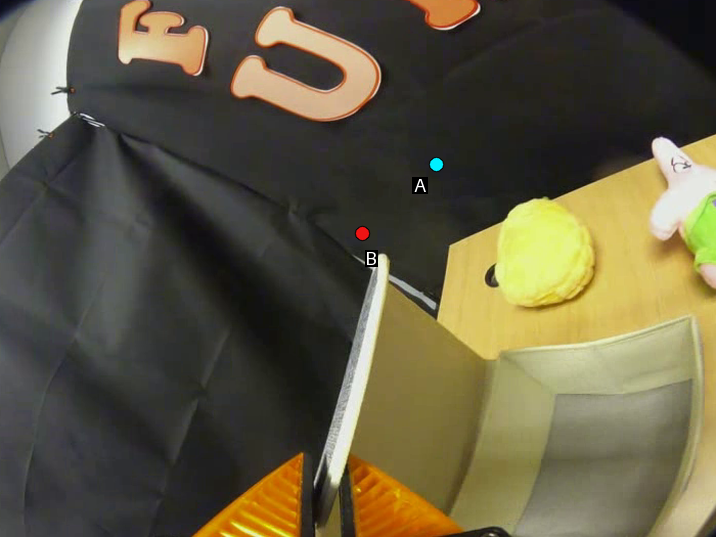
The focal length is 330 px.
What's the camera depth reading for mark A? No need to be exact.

I'd say 73 cm.

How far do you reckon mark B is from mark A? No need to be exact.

That's roughly 40 cm.

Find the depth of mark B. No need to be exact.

The camera is 105 cm from mark B.

